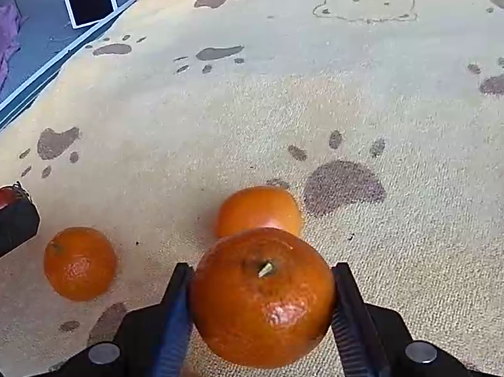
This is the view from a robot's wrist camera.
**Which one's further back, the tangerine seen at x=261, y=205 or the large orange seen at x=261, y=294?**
the tangerine

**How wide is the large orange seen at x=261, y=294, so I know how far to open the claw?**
3.7 centimetres

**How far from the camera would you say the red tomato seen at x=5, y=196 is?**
17.8 centimetres

